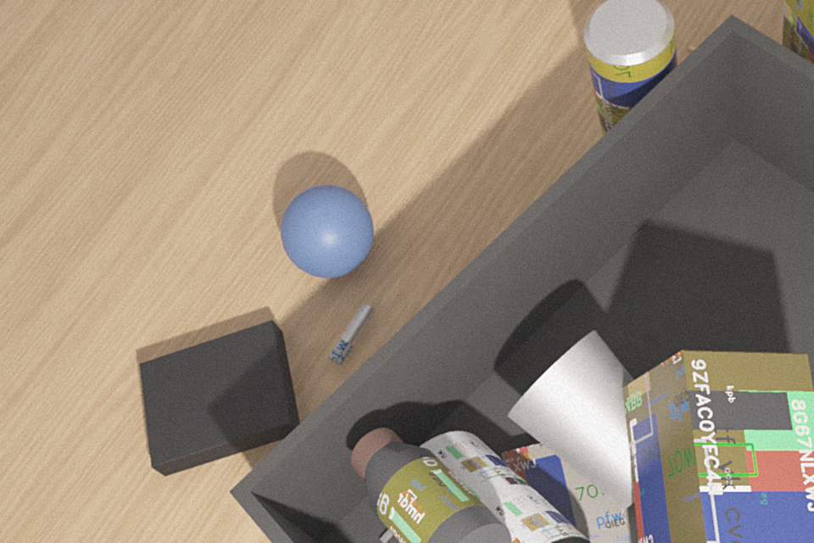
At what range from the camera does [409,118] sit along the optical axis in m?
0.85

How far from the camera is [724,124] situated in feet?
2.45

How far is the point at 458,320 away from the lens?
0.66 metres

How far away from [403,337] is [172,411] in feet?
0.69

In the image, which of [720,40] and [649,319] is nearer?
[720,40]

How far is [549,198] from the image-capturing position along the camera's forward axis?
65.3 cm

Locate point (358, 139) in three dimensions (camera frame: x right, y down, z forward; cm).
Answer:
(-3.6, -9.8, 85.6)

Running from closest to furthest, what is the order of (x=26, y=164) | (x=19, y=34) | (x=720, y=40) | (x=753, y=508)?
(x=753, y=508) < (x=720, y=40) < (x=26, y=164) < (x=19, y=34)

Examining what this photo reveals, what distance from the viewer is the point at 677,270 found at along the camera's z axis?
0.74 m

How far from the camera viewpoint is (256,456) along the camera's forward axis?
761 mm

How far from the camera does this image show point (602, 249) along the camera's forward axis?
0.74 m

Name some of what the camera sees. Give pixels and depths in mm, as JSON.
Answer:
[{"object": "cup", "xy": [583, 416], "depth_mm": 624}, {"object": "box", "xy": [218, 399], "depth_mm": 761}]

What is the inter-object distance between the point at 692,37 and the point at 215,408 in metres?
0.42

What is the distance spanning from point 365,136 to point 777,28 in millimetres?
303

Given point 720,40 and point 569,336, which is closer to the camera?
point 720,40

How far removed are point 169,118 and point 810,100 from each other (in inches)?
19.33

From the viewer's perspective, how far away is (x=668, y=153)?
0.72 m

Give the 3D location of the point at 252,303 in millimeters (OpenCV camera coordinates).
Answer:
(-110, 23, 815)
